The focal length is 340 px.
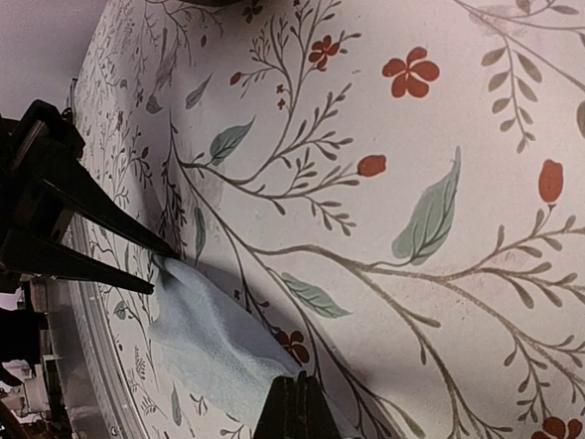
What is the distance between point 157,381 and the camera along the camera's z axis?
7.40 inches

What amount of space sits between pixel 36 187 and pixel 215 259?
9.9 cm

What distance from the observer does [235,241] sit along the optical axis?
0.14 meters

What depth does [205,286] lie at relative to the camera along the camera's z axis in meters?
0.14

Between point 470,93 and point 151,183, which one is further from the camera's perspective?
point 151,183

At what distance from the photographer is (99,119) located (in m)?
0.32

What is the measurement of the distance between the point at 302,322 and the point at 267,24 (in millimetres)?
120

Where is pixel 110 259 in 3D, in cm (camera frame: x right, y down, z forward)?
(-15.1, 3.4, 25.3)

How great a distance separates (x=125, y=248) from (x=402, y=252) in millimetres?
205

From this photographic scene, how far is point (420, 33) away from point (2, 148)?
0.622 ft

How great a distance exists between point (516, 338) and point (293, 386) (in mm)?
60

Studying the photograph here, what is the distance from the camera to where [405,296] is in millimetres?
85

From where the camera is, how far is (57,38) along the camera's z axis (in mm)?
458

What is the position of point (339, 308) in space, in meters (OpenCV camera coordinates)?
(0.014, 0.027, 0.099)

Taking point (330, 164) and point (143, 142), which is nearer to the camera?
point (330, 164)

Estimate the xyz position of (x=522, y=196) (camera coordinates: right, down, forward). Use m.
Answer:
(0.053, -0.005, 0.065)

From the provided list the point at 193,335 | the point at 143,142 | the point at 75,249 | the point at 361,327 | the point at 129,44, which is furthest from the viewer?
the point at 75,249

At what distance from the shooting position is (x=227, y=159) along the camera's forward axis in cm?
14.2

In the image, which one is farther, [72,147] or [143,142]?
[143,142]

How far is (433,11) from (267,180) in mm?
81

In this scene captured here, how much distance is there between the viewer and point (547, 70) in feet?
0.20

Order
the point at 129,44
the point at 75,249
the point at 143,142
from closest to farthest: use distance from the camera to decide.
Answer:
1. the point at 143,142
2. the point at 129,44
3. the point at 75,249

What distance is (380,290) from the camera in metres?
0.09
